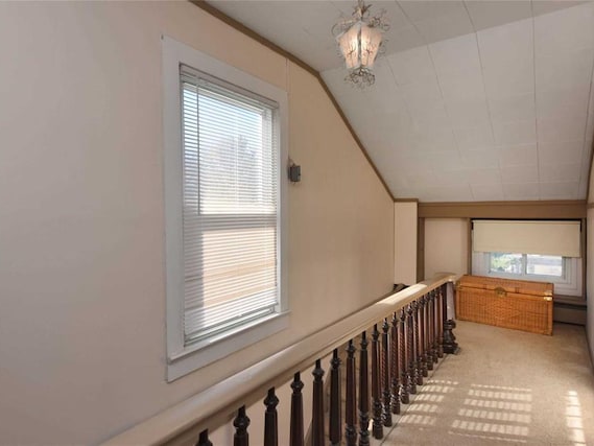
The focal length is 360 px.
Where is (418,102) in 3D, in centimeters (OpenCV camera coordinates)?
(100, -99, 291)

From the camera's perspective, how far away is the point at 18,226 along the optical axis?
52.5 inches

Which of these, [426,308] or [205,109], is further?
[426,308]

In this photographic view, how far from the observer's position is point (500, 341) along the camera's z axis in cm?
334

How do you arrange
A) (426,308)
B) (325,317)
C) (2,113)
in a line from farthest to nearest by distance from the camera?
(325,317) → (426,308) → (2,113)

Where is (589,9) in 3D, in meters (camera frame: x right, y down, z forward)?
(1.66, -1.21, 1.96)

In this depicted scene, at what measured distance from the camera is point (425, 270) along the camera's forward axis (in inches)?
189

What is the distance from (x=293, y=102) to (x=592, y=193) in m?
2.69

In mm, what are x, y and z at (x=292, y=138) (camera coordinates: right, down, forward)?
(-29, -642, 2704)

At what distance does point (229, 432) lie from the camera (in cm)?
217

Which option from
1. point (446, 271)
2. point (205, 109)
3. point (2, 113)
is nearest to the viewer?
point (2, 113)

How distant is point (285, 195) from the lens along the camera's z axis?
8.60 feet

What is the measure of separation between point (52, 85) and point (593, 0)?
2.72m

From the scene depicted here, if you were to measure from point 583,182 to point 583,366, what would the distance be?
1686 mm

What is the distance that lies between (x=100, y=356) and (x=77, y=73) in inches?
47.2

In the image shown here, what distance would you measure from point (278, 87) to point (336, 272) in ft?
5.54

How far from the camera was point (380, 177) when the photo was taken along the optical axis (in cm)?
410

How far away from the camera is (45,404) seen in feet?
4.65

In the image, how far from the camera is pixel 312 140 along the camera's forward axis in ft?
9.61

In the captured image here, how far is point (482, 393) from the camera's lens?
2325mm

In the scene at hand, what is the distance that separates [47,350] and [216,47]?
173cm

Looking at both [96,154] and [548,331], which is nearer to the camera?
[96,154]

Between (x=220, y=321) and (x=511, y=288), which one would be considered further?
(x=511, y=288)
